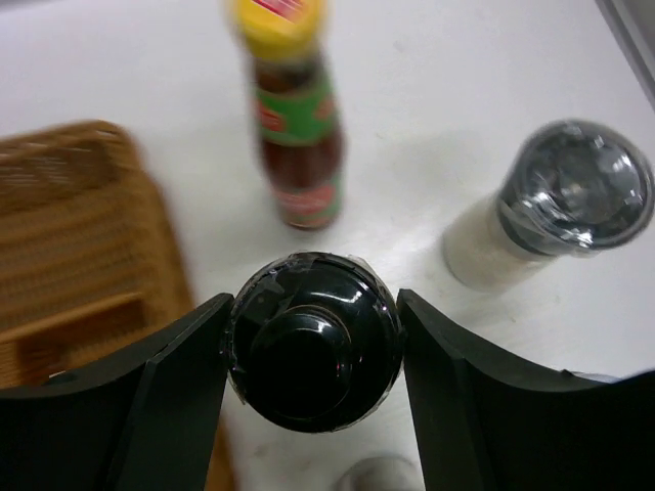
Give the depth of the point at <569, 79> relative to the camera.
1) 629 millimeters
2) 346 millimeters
2)
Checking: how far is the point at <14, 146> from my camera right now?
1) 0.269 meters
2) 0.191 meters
1)
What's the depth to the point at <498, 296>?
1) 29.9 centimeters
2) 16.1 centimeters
1)
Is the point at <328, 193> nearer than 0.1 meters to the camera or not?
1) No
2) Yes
1)
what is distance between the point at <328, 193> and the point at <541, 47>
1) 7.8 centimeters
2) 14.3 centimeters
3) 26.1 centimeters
3)
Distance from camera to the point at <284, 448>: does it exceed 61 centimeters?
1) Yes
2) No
2)
